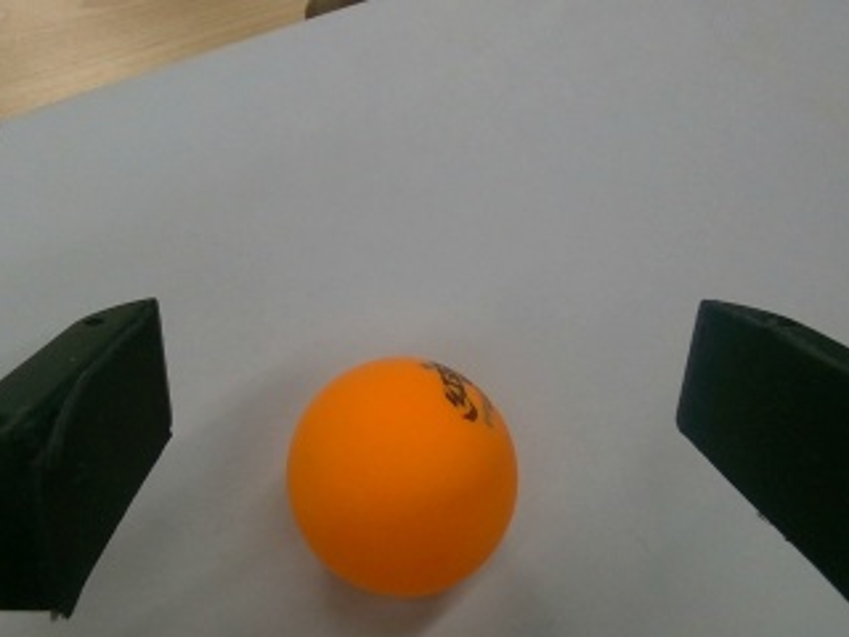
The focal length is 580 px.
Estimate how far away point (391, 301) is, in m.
0.148
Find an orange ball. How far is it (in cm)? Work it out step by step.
Pixel: (401, 476)
Edge pixels: (319, 394), (484, 559)
Size in the image = sqrt((484 - 319)**2 + (559 - 394)**2) = 233 px
Physical size ~ 3.9 cm
Depth = focal length * physical size / size in the image = 580 * 3.9 / 233 = 9.7 cm
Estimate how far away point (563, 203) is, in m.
0.174
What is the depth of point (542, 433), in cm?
13.4
